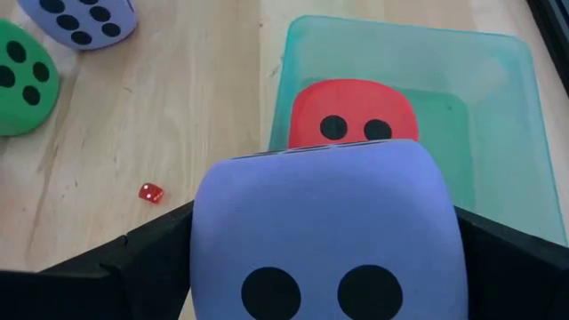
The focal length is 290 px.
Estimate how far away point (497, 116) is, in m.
0.27
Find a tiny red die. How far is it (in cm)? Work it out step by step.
Position in the image: (150, 192)
Endpoints: (141, 188), (162, 197)
Span in the image = √((162 - 141)² + (197 - 188)²) = 23 px
Actual span ≈ 1.8 cm
Depth = focal length · actual span / span in the image = 290 · 1.8 / 23 = 22.7 cm
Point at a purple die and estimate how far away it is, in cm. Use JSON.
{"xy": [324, 226], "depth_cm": 7.3}
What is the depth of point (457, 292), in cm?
7.4
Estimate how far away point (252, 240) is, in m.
0.07
